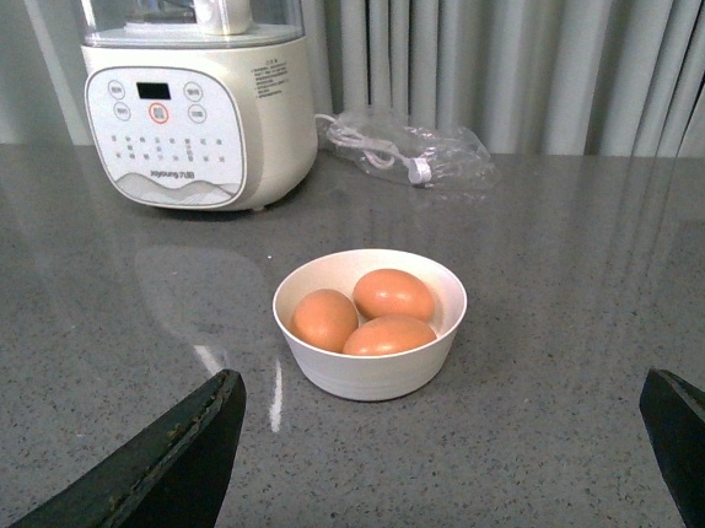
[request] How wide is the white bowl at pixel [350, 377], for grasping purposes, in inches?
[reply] 4.3 in
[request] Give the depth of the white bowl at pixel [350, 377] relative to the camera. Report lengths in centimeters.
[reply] 26.7 cm
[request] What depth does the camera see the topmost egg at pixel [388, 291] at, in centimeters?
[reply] 32.6 cm
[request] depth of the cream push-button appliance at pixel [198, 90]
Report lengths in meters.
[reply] 0.427 m
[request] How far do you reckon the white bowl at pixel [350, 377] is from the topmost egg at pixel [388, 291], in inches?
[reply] 3.0 in
